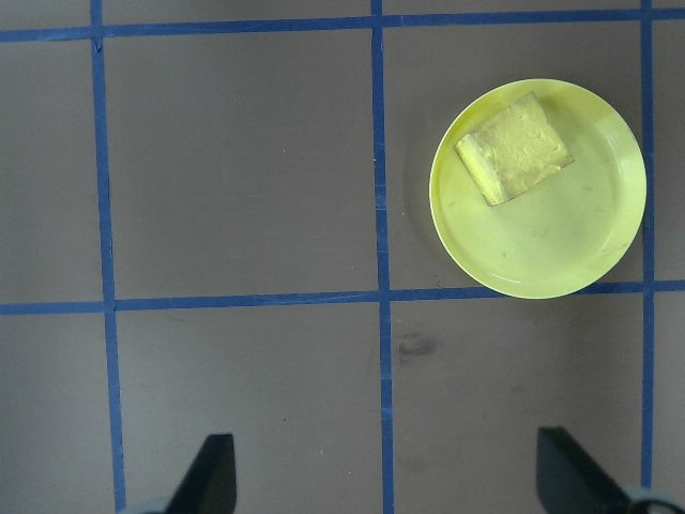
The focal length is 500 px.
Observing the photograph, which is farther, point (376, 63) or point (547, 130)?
point (376, 63)

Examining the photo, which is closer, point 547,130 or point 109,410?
point 547,130

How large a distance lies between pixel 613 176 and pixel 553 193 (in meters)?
0.053

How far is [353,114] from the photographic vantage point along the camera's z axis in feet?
1.403

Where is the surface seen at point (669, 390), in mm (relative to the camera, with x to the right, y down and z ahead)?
(292, 121, 446)

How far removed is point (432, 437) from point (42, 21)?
49.8cm

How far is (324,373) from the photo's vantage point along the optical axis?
1.449 feet

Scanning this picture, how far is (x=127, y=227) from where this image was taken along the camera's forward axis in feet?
1.417

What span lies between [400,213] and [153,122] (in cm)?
22.8

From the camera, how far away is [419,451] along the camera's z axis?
44.7 cm

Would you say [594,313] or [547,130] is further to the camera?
[594,313]

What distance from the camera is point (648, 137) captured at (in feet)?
1.415

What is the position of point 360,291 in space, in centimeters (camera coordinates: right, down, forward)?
(1.2, 3.1, 43.7)

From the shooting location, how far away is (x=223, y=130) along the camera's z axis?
42.7 cm

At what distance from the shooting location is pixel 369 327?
0.439m

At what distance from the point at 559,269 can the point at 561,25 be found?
0.211 metres

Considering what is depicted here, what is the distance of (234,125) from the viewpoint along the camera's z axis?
42.7 cm

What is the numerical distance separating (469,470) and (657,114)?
1.171ft

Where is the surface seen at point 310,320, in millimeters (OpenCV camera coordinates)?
(-32, 57, 439)

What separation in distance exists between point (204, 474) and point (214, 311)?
0.328 m

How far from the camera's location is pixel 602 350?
1.452ft
